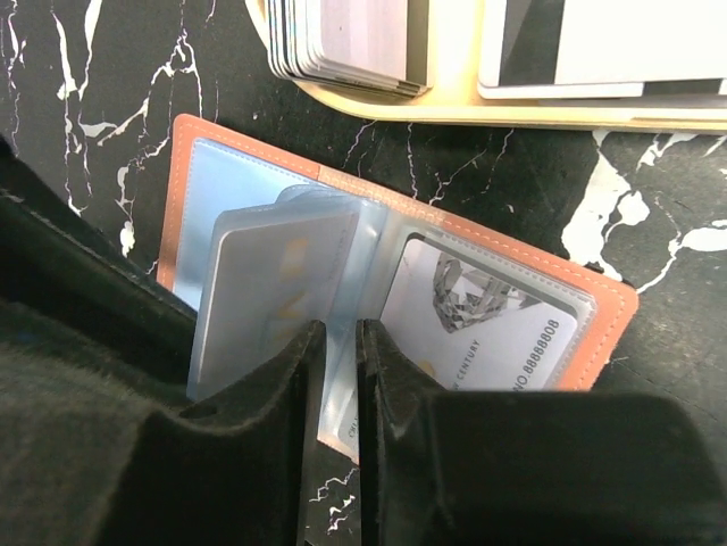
**Question:** Work out how far the pale card at x=273, y=284 is from the tan tray at x=454, y=108.
**Answer:** about 6.6 cm

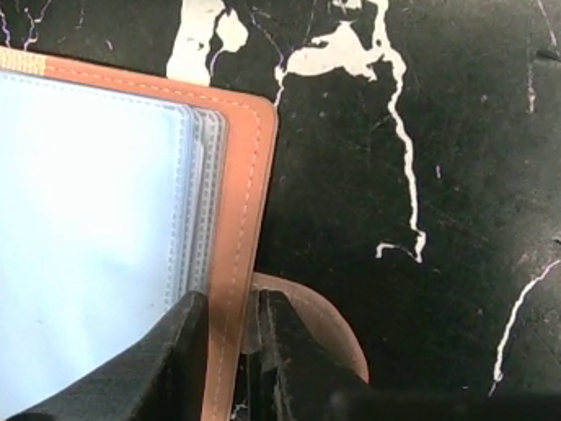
**Question:** Work out how far point x=126, y=167 is from point x=268, y=214.
**Answer:** about 3.4 cm

